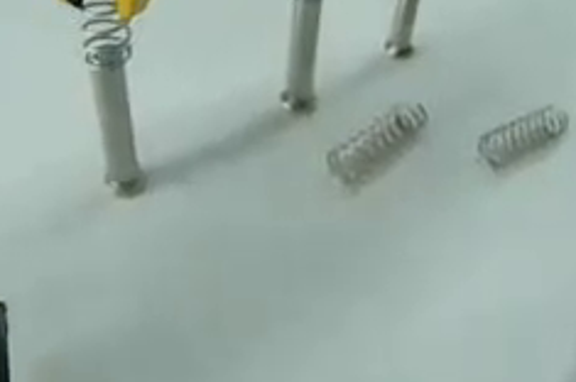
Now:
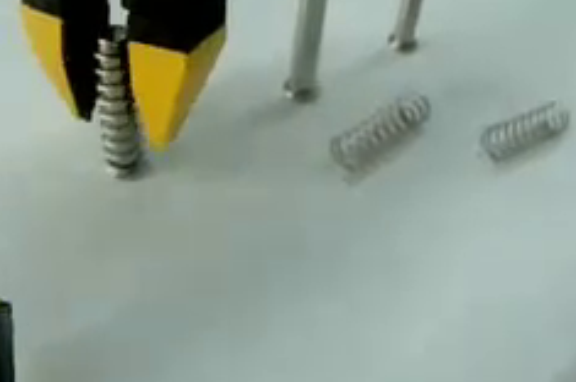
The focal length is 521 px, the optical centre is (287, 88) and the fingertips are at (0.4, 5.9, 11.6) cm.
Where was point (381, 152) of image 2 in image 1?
[378, 161]
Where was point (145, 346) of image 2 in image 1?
[147, 361]
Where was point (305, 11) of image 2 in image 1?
[299, 21]
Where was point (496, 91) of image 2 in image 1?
[493, 96]
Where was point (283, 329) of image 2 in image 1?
[283, 343]
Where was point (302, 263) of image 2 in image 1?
[301, 274]
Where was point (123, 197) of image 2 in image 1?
[122, 213]
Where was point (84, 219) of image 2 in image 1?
[83, 235]
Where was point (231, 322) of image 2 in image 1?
[232, 336]
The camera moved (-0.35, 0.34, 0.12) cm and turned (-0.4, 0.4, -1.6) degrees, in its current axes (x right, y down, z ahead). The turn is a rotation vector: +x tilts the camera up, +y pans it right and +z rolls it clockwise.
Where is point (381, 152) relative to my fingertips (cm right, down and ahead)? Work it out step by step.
Match in image 1: (378, 161)
Lens distortion: too large to triangulate
Depth ≈ 21.4 cm
Right of the camera = (x - centre x) × depth / focal length = (381 - 287) × 21.4 / 521 = 3.9 cm
Down from the camera = (y - centre y) × depth / focal length = (152 - 88) × 21.4 / 521 = 2.6 cm
From the fingertips = (right, down, depth) - fingertips = (3.9, 2.6, 21.4) - (0.4, 5.9, 11.6) = (3.5, -3.3, 9.8) cm
If I closed now, would that point be between the fingertips? no
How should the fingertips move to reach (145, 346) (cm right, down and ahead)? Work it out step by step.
Match in image 1: (147, 361)
Lens distortion: too large to triangulate
Depth ≈ 13.3 cm
Right of the camera ≈ -4.1 cm
Down from the camera ≈ 7.5 cm
From the fingertips = (right, down, depth) - fingertips = (-4.1, 7.5, 13.3) - (0.4, 5.9, 11.6) = (-4.5, 1.6, 1.7) cm
If I closed now, would that point be between the fingertips? no
